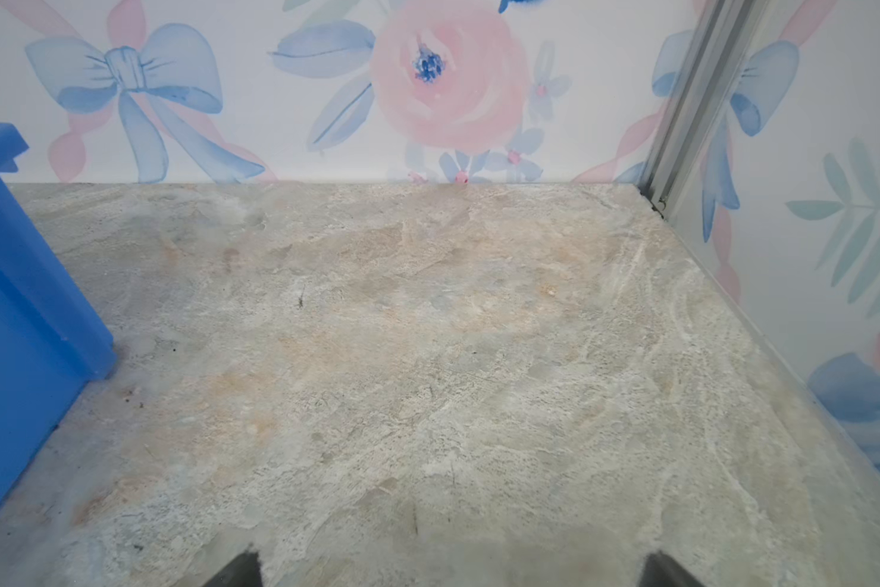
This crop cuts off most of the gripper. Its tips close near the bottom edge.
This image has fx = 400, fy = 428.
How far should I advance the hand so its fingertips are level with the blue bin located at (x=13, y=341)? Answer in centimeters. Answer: Moving straight along its axis, the tool tip reaches the level of the blue bin located at (x=13, y=341) after 9.9 cm.
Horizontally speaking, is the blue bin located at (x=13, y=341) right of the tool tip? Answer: no
